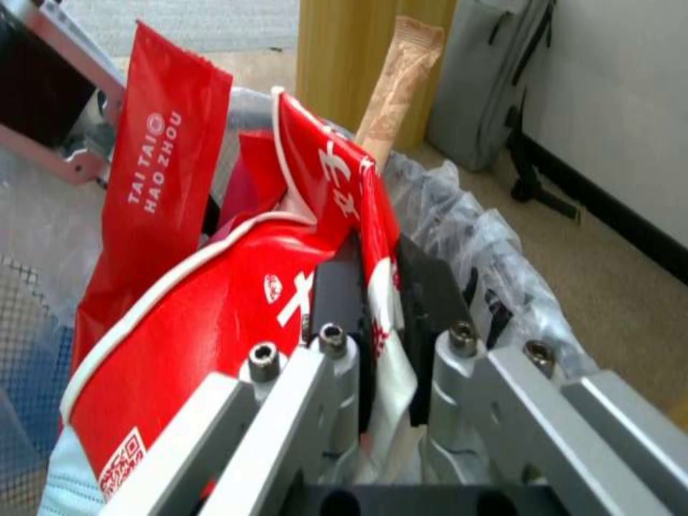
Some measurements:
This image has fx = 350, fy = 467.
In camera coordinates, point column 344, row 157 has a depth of 4.6 inches.
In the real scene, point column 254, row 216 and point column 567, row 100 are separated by 38.4 inches, point to point.
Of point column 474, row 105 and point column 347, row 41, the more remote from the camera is point column 474, row 105.
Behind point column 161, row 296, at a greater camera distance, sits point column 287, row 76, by 37.7 inches.
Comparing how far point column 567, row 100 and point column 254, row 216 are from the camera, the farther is point column 567, row 100.
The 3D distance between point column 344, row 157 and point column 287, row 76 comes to 41.8 inches.
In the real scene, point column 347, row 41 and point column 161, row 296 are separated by 25.6 inches, point to point.
